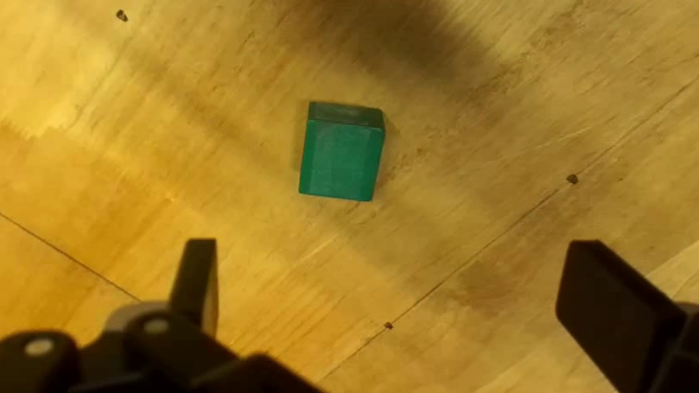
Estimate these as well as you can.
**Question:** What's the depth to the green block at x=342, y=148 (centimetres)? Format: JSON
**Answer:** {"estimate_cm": 30.5}

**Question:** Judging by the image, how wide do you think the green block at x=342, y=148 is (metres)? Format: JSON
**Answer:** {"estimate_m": 0.037}

